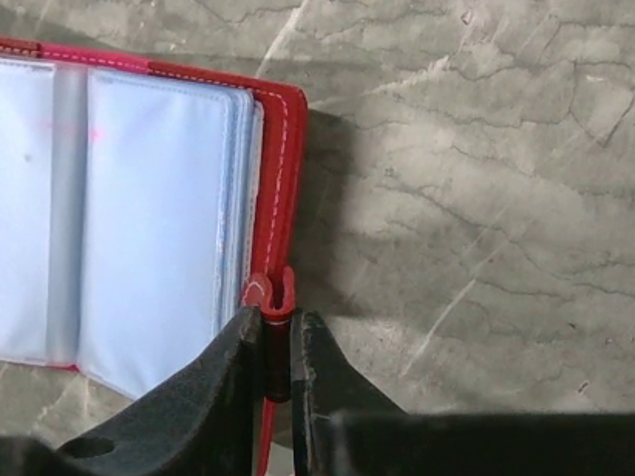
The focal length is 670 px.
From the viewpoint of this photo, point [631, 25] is 0.131m away.
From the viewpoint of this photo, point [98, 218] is 0.183m away.
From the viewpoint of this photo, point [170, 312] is 0.177m away.
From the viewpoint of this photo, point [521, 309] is 0.151m away.
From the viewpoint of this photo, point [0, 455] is 0.033m away.
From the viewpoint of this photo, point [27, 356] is 0.199m away.
